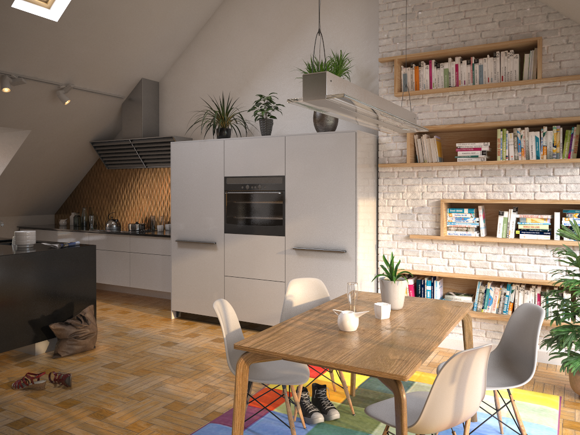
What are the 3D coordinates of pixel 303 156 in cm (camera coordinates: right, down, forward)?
(13, -38, 482)

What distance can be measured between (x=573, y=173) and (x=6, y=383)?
15.6 ft

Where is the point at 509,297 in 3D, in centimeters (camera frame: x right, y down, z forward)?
(194, 90, 443)

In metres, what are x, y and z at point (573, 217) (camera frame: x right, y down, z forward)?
(2.36, 0.18, 4.18)

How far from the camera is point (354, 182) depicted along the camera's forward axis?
4563 mm

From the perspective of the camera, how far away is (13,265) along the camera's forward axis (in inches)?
166

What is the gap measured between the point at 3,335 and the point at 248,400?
7.91 ft

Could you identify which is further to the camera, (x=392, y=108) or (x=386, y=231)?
(x=386, y=231)

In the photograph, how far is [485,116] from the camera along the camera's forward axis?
447 centimetres

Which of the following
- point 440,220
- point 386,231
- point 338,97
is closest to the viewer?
point 338,97

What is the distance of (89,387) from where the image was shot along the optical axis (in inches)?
145

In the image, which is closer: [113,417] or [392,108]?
[392,108]

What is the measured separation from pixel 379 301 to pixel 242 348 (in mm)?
1186

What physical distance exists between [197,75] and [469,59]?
11.0ft

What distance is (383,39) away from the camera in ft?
16.2

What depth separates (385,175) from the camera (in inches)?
194

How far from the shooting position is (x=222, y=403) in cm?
342

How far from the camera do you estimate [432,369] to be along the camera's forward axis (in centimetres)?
408

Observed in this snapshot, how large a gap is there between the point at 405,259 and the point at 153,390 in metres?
2.55

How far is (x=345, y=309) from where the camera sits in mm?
2932

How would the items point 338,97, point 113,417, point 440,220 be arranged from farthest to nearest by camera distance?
point 440,220 > point 113,417 > point 338,97

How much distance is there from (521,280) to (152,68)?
4.96 meters

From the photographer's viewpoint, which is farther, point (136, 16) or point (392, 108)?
point (136, 16)
